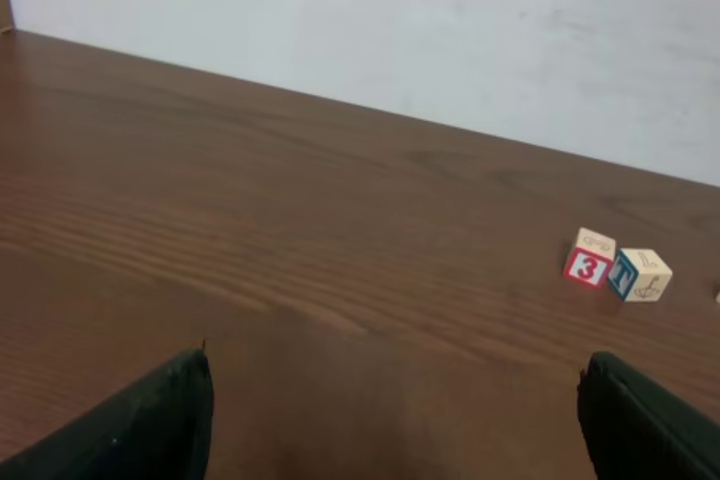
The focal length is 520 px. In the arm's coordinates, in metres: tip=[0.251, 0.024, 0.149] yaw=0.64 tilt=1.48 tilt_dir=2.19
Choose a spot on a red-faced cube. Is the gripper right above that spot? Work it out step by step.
Red-faced cube: pixel (590, 259)
Going straight down, the gripper lands: below the picture
Error right in the picture: about 0.176 m
Error up in the picture: about 0.245 m
Picture right, in the arm's axes = (cos(yaw), sin(yaw)) = (cos(0.64), sin(0.64)) = (0.802, 0.597)
Picture up, in the arm's axes = (-sin(yaw), cos(yaw)) = (-0.597, 0.802)
Move = error right * picture right + error up * picture up = 0.176 * (0.802, 0.597) + 0.245 * (-0.597, 0.802) = (-0.005, 0.302) m
New position = tip + move = (0.251, 0.024) + (-0.005, 0.302) = (0.246, 0.326) m
Length of the move = sqrt((-0.005)^2 + 0.302^2) = 0.302 m
Lined up (within 0.02 m)? 0.302 >= 0.02, so no
